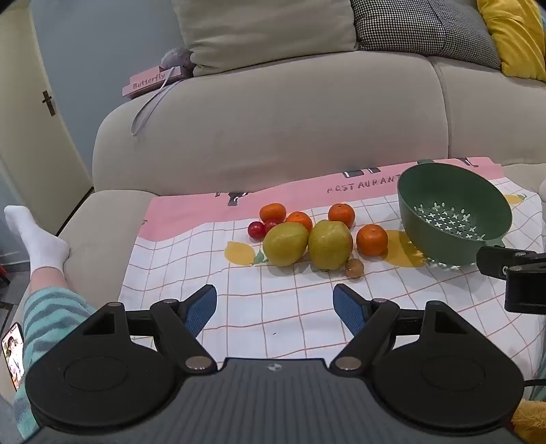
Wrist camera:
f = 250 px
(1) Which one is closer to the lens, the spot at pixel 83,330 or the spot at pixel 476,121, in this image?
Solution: spot at pixel 83,330
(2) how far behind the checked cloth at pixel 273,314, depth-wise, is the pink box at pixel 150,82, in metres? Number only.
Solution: 0.226
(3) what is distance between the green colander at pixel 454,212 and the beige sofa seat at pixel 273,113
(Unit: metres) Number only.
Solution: 0.420
